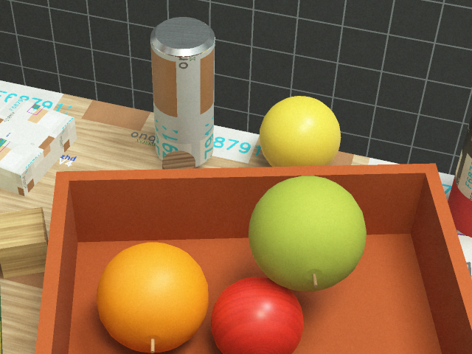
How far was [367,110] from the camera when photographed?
119.4 cm

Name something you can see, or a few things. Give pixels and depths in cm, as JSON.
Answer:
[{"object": "block", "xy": [23, 242], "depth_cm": 70.5}, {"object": "can", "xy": [184, 87], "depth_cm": 75.0}]

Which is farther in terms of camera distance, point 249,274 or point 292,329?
point 249,274

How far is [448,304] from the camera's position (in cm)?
66.2

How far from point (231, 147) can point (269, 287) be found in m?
0.233

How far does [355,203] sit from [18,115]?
350 millimetres

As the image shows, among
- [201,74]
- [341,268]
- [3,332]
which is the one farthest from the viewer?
[201,74]

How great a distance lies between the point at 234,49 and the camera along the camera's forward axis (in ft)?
3.889

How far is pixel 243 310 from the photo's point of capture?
2.056 feet

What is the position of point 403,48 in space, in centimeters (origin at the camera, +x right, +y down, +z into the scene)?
(20.6, -15.8, 111.2)

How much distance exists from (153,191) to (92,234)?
0.071 meters

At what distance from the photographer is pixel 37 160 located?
79.0 cm

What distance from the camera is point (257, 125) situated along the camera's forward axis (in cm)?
126.5

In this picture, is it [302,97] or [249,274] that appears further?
[302,97]

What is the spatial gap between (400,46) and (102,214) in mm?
527

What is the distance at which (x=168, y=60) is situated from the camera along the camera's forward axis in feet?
2.407

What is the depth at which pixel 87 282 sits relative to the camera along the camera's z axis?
720mm

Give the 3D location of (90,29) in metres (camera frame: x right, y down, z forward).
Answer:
(-0.198, -0.201, 1.230)
